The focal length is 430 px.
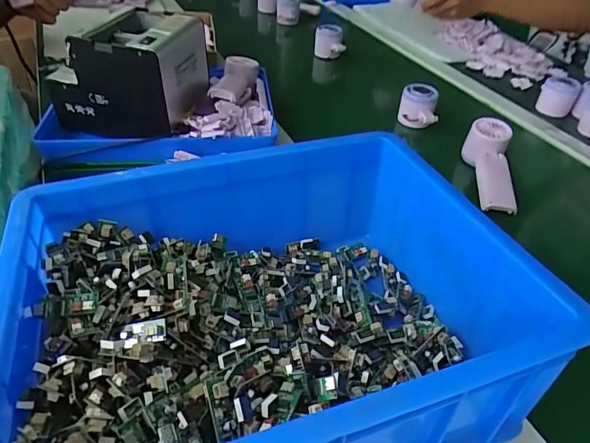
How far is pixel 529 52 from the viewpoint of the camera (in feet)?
3.077

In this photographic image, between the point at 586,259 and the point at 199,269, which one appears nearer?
the point at 199,269

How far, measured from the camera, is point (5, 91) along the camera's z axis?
0.575 meters

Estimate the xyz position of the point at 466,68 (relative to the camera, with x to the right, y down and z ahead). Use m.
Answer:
(0.361, -0.323, 0.913)

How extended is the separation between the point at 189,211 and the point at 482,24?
86.6 cm

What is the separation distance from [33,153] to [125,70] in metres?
0.186

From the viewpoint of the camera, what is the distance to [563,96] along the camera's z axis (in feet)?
2.409

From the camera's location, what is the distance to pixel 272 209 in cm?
42.4

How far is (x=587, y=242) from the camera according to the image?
70.6 centimetres

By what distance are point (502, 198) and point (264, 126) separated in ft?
1.074

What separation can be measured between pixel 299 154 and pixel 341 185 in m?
0.059

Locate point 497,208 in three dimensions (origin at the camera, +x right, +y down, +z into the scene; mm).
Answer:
(249, -17, 533)

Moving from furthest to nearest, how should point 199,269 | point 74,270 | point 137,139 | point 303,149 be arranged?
1. point 137,139
2. point 303,149
3. point 199,269
4. point 74,270

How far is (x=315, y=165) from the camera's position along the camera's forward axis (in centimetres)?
40.3

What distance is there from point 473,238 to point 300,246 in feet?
0.575

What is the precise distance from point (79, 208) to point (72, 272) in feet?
0.217

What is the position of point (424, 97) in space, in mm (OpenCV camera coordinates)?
(204, -196, 685)

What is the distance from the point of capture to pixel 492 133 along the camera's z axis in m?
0.599

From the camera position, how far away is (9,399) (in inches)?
9.11

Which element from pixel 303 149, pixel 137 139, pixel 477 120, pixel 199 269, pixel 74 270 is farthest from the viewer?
pixel 477 120

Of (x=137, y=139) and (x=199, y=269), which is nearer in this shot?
(x=199, y=269)

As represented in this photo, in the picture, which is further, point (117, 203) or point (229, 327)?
point (117, 203)

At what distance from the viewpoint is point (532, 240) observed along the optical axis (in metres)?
0.809
